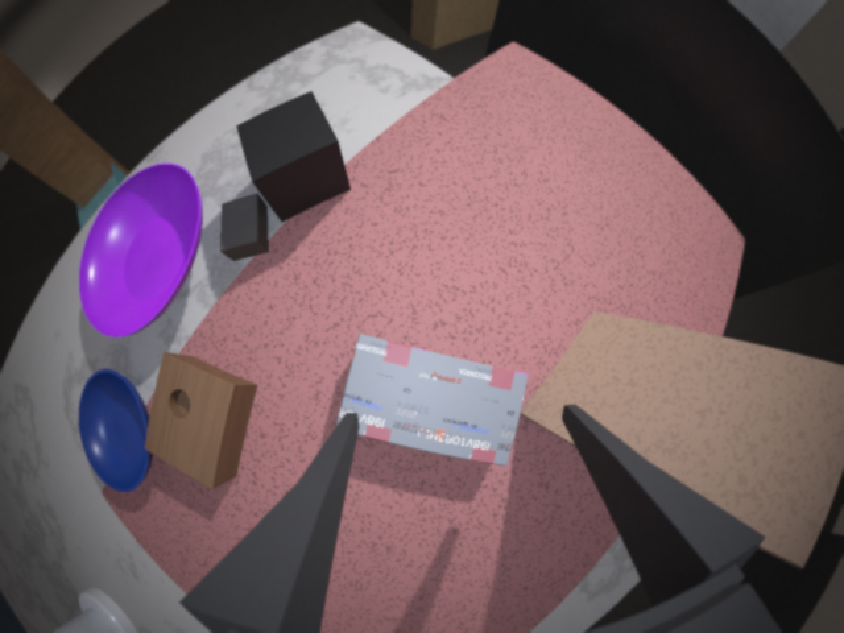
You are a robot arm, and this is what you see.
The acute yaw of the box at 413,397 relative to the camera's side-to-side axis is 14 deg.
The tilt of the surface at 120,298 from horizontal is 30 deg.
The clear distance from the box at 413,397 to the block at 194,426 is 67 mm.
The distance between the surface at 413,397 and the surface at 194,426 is 143 mm.
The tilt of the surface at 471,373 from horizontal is 0 deg.
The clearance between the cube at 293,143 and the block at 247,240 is 6 mm.
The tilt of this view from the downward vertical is 11 deg.
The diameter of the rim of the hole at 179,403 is 19 mm.
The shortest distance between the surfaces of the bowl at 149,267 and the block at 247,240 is 14 mm.
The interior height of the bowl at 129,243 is 32 mm.
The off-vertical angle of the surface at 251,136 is 90 deg.
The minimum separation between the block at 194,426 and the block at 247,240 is 80 mm.
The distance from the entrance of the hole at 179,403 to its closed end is 10 mm.
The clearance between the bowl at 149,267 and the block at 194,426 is 25 mm.
